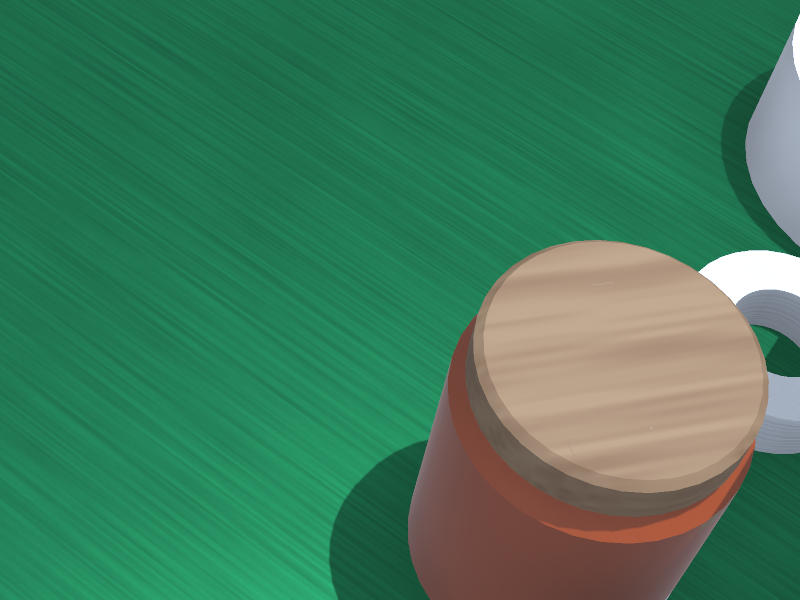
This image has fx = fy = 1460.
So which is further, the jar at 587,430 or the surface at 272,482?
The surface at 272,482
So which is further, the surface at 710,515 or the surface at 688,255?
The surface at 688,255
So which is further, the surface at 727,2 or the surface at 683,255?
The surface at 727,2
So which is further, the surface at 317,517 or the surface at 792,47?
The surface at 792,47
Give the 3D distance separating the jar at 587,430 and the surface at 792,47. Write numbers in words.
Twenty-one centimetres
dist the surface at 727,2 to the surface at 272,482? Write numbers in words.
Twenty-seven centimetres
